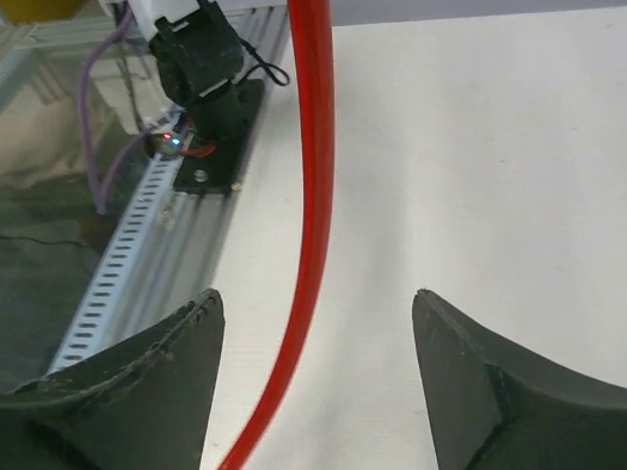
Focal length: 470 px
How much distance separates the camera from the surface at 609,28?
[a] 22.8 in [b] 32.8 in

[a] 22.8 in

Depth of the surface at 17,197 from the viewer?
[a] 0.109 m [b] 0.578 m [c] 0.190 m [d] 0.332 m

[b] 0.578 m

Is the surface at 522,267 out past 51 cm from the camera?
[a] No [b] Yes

[a] No

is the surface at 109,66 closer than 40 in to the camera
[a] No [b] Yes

[b] Yes

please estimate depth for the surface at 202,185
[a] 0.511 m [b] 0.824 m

[a] 0.511 m

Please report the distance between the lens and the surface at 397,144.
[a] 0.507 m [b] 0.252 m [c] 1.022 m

[a] 0.507 m

